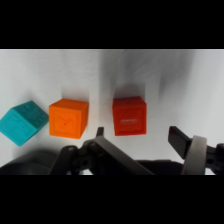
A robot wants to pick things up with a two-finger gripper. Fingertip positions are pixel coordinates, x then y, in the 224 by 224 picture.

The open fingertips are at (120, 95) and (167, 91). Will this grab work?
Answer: No

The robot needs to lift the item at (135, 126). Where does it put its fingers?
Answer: [[107, 116], [149, 113]]

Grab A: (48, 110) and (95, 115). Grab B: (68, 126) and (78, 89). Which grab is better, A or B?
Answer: A

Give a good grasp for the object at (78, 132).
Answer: [[53, 100], [91, 117]]

